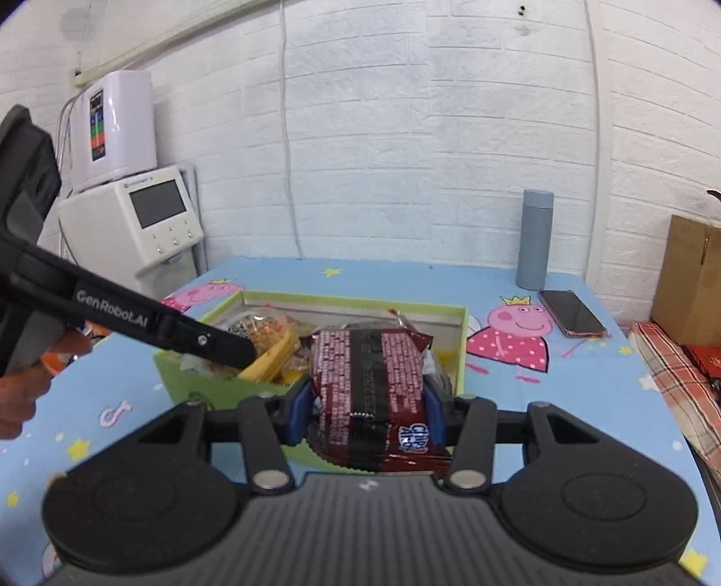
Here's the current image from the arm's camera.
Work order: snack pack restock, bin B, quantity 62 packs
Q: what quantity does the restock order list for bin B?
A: It lists 62 packs.
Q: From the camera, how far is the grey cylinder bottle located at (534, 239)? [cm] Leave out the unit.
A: 55.0
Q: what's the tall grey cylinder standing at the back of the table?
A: It looks like a grey bottle.
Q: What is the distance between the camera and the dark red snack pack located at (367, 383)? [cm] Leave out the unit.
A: 11.9
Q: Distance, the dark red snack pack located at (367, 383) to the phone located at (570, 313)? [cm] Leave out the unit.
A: 48.1
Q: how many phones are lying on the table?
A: One phone.
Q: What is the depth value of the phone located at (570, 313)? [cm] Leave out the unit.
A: 47.5
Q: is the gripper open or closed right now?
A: It's closed around a dark red pack.
